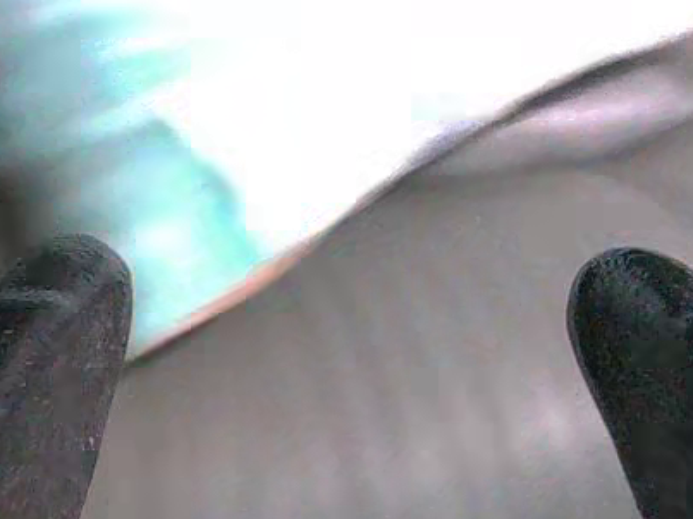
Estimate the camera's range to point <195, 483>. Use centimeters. About 19.1 cm.
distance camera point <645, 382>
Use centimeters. Depth: 8.6 cm.
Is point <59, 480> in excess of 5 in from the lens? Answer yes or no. No
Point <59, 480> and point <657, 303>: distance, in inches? It's about 2.9 in.
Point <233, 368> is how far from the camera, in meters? Close to 0.214 m.
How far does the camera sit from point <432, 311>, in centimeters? Point <432, 311> sits about 25.2 cm away.
